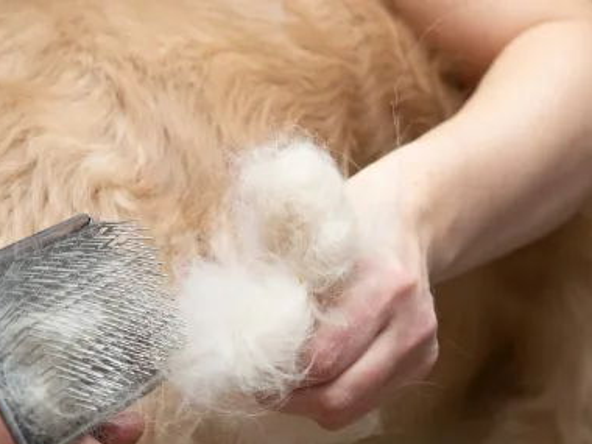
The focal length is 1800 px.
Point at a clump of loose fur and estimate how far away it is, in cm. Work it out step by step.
Location: (267, 273)
Endpoints: (207, 404), (320, 148)
Apparent span = sqrt((320 - 207)^2 + (404 - 148)^2) = 280 px
Physical span: about 12.9 cm
Depth = focal length * physical span / apparent span = 1800 * 12.9 / 280 = 82.9 cm
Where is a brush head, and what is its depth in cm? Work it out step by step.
Location: (66, 327)
Endpoints: (0, 415), (137, 228)
Apparent span = sqrt((137 - 0)^2 + (415 - 228)^2) = 232 px
Physical span: about 9.7 cm
Depth = focal length * physical span / apparent span = 1800 * 9.7 / 232 = 75.3 cm
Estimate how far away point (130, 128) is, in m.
0.95
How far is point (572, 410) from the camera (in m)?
1.12
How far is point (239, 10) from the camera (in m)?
1.02
